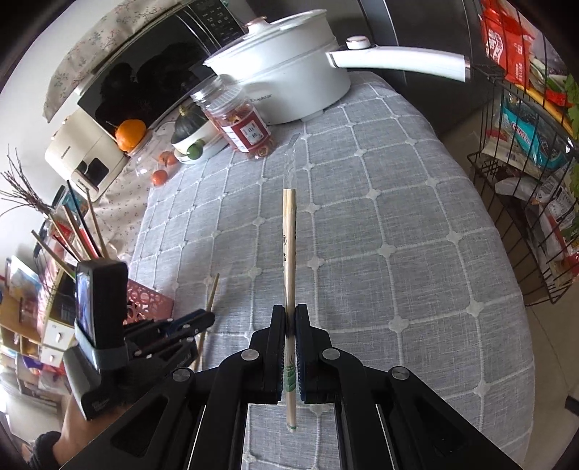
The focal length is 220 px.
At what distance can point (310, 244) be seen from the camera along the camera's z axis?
0.236 meters

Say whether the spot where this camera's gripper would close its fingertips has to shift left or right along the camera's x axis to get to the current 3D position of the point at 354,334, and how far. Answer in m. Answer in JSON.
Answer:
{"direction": "right", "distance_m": 0.054}

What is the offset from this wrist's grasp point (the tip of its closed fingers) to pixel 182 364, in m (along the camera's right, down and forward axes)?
(-0.089, 0.052, 0.019)

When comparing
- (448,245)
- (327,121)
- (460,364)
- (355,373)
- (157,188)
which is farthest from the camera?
(157,188)

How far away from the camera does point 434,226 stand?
183mm

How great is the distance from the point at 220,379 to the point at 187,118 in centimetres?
45.9

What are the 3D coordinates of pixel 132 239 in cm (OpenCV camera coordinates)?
(-56.0, -5.5, 64.4)

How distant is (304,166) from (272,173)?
1.95 inches

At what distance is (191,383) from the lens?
6.3cm

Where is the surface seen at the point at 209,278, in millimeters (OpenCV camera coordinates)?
(-107, 31, 277)

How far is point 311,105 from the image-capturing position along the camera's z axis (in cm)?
30.4

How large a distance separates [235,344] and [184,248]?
0.605ft

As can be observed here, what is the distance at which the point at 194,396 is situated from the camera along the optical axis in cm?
6.2

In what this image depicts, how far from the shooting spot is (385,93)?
0.288m

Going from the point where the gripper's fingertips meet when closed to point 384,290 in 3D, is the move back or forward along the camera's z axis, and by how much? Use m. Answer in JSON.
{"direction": "forward", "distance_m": 0.055}

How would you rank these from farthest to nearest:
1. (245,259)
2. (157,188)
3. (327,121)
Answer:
(157,188)
(327,121)
(245,259)

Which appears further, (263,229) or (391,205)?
(263,229)

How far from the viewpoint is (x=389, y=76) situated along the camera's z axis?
0.345 meters

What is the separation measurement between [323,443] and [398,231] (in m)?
0.211

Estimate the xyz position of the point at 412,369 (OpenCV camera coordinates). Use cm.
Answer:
(9.8, 9.3, 14.3)

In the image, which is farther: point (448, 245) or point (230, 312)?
point (230, 312)

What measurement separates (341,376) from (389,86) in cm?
45.5

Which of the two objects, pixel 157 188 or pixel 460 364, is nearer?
pixel 460 364

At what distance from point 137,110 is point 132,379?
610mm

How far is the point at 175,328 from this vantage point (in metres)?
0.201

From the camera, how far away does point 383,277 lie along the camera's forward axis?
7.44 inches

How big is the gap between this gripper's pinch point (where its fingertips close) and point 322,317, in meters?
0.077
